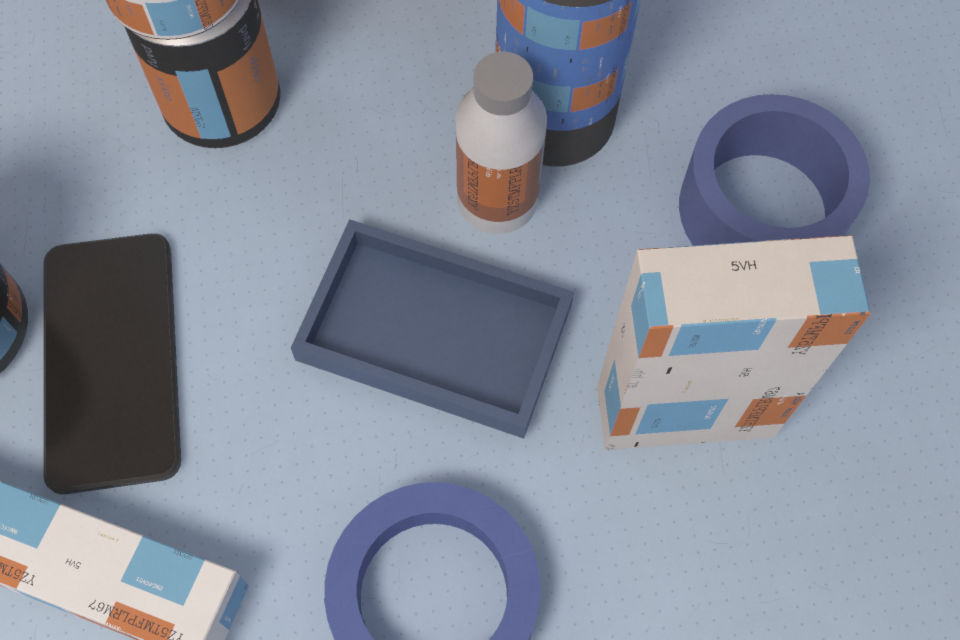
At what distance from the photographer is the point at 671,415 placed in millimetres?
587

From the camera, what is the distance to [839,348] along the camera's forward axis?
0.52 meters

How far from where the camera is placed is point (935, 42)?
74.6cm

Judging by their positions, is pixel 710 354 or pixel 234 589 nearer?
pixel 710 354

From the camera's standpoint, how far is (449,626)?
0.60m

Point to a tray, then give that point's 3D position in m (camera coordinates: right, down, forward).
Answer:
[434,327], at (-0.026, 0.004, 0.660)

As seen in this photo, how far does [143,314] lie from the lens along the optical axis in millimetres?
656

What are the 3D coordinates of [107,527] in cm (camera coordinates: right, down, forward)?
(-18.5, 10.3, 57.6)

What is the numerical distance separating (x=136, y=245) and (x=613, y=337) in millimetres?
287

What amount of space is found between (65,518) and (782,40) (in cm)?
51.7

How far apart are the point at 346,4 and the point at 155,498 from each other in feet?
1.12

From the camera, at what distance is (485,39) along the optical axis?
744 millimetres

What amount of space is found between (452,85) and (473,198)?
10.7 cm

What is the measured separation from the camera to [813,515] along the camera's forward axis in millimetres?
621

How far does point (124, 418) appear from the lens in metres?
0.63

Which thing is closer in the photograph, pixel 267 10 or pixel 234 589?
pixel 234 589

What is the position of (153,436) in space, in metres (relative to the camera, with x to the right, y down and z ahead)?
(-0.177, 0.063, 0.627)

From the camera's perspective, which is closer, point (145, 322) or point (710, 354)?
point (710, 354)
